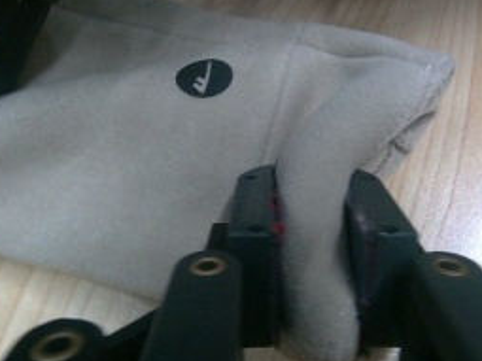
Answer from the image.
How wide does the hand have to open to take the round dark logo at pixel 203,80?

Just about 1.7 cm.

